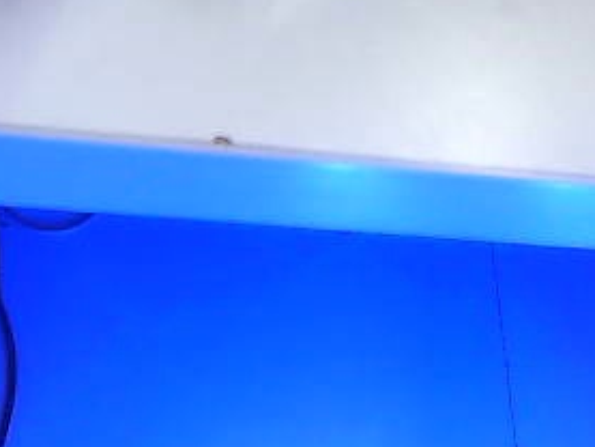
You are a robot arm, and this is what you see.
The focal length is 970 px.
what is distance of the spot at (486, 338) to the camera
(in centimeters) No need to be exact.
99
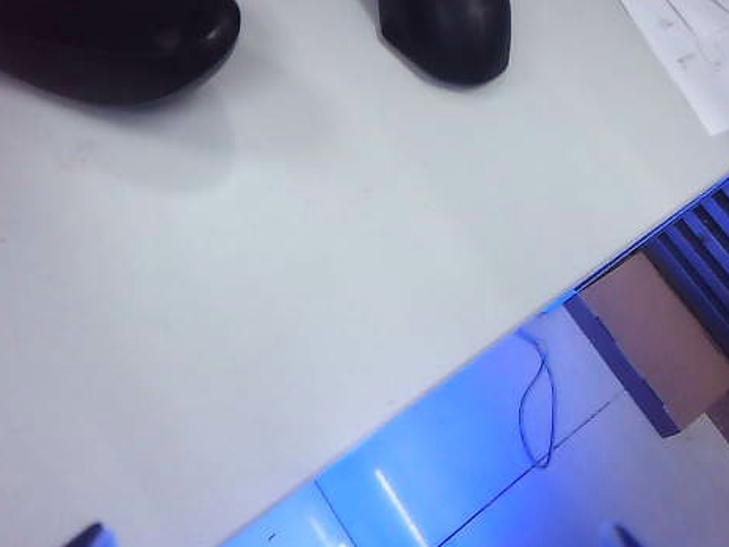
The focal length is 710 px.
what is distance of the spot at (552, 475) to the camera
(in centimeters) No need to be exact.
106
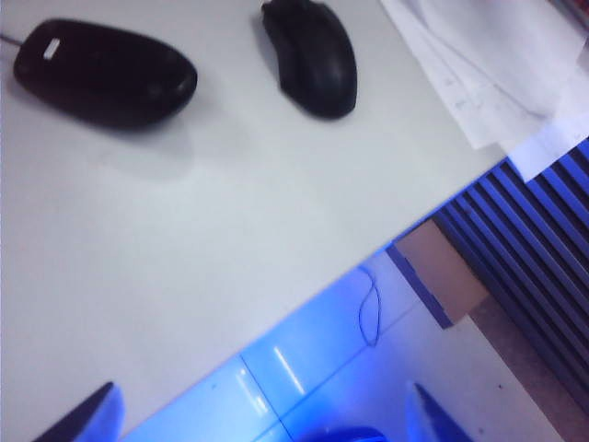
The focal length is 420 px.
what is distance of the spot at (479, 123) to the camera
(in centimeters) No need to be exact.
39
